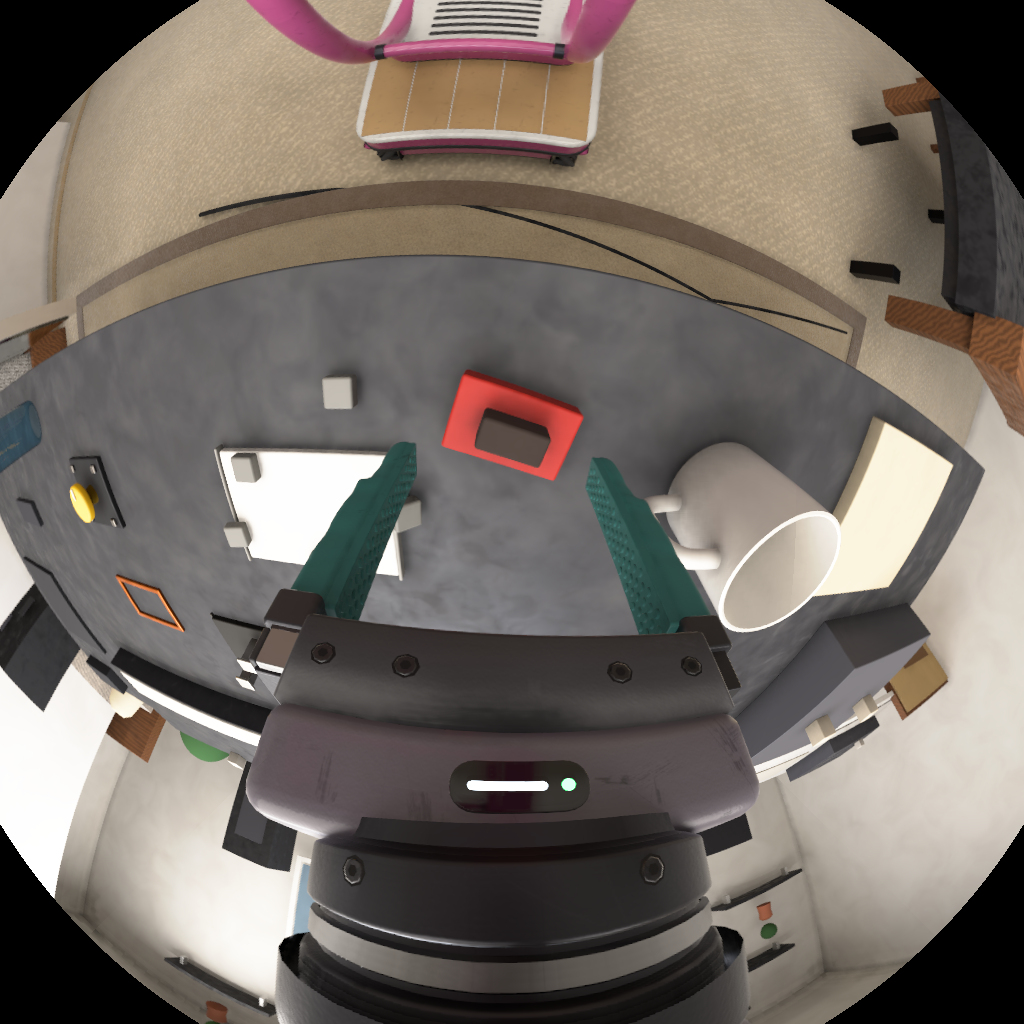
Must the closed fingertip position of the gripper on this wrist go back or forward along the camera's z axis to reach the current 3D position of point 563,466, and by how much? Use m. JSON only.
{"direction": "forward", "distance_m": 0.061}

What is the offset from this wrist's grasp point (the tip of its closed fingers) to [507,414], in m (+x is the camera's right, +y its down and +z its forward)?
(0.002, -0.030, 0.020)

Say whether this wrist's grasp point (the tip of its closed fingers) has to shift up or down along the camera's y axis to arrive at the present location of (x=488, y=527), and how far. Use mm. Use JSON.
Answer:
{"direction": "down", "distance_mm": 33}

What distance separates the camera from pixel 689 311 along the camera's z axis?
0.172 meters

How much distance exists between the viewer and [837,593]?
296 millimetres

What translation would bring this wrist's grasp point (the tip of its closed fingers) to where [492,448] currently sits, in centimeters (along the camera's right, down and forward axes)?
(-0.6, -1.0, 1.3)

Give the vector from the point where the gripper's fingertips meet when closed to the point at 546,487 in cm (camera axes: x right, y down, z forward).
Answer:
(2.7, 0.6, 6.9)

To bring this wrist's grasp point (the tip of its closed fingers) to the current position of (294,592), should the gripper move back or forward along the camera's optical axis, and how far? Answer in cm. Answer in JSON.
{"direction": "back", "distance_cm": 9.4}

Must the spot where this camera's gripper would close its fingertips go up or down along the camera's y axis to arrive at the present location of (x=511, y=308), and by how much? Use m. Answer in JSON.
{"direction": "up", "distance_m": 0.088}

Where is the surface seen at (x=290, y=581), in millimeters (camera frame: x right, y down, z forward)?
(-200, 63, 280)

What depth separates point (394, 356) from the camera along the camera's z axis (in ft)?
0.611

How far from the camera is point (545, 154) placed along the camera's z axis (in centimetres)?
51.7

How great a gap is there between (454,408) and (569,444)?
6.7 cm

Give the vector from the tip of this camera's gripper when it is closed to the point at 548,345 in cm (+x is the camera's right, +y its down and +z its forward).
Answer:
(2.4, -7.1, 1.9)

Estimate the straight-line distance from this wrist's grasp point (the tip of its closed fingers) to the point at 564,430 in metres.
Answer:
0.050

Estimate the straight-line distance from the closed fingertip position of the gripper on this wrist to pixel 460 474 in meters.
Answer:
0.069

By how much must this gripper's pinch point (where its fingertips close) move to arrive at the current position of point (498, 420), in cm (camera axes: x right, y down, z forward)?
(-0.3, -2.3, 0.6)

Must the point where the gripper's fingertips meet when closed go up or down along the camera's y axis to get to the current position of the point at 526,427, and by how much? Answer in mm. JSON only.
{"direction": "up", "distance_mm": 21}

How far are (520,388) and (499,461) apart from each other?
0.142ft

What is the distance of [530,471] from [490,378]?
0.058 meters
